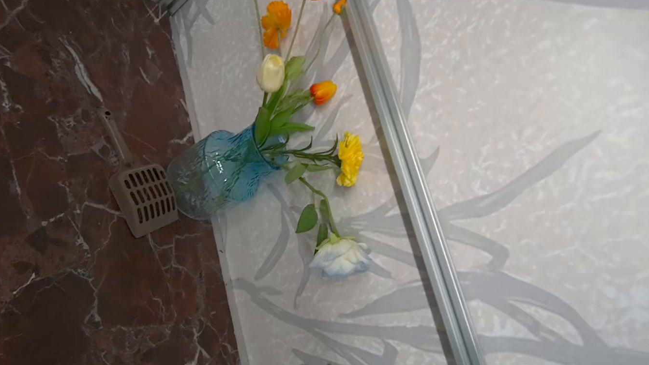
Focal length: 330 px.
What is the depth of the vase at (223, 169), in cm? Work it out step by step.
Actual size ≈ 17.2 cm
Opposite edges: (176, 202), (258, 147)
Size in pixels = √((258 − 176)² + (202 − 147)²) = 99 px
Depth = focal length × actual size / size in pixels = 330 × 17.2 / 99 = 57.3 cm
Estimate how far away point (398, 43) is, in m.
0.486
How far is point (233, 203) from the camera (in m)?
0.584
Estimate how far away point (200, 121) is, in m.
0.683
